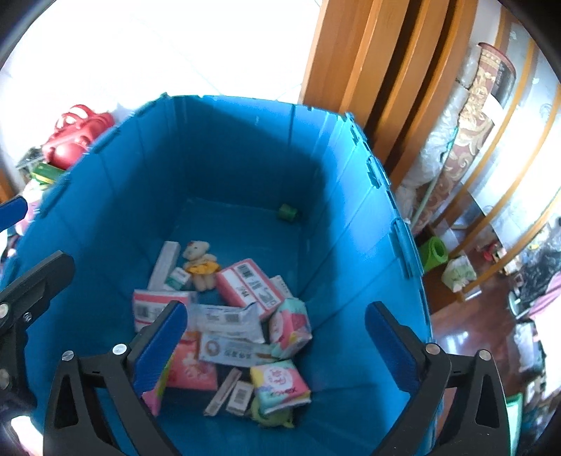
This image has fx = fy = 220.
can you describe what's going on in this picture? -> a gripper is held over a deep blue bin with a jumble of small packages and a little plush toy at the bottom. more clutter sits around the bin, including something red and shiny on the left and stuff on a dark reddish-brown floor to the right. tall brown slats stand behind it.
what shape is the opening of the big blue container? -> it's roughly rectangular.
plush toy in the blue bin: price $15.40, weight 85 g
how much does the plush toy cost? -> the plush toy costs $15.40.
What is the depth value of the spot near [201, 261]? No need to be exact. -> 423 mm
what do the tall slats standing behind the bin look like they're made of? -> brown wood, by the look of it
